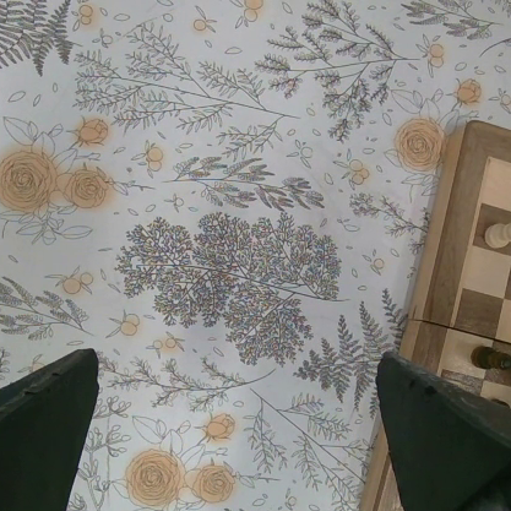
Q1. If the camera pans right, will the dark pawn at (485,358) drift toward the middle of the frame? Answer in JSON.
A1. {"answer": "yes"}

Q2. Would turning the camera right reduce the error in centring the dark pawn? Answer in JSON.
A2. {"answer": "yes"}

